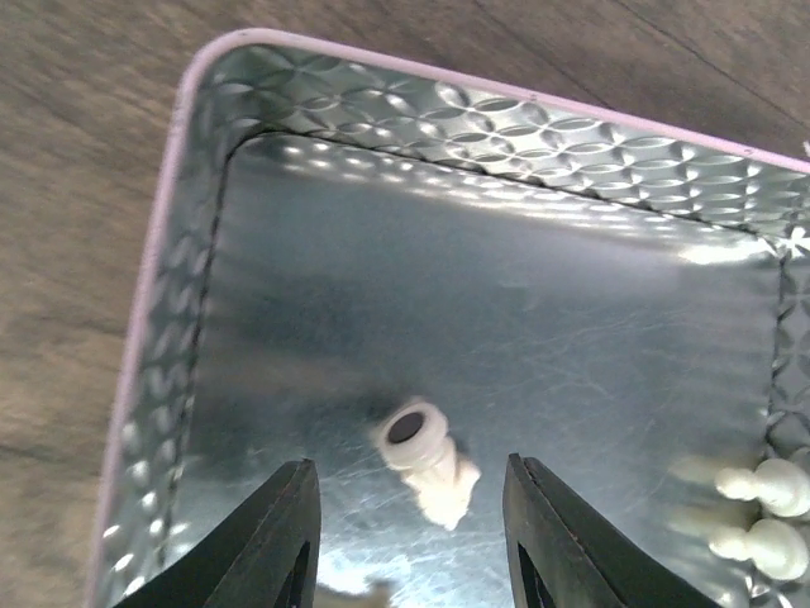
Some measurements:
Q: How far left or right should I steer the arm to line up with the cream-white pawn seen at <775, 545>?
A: right: 0.103 meters
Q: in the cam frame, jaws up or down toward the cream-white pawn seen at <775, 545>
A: down
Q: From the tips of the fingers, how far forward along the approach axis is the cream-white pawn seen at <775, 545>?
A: 0.026 meters
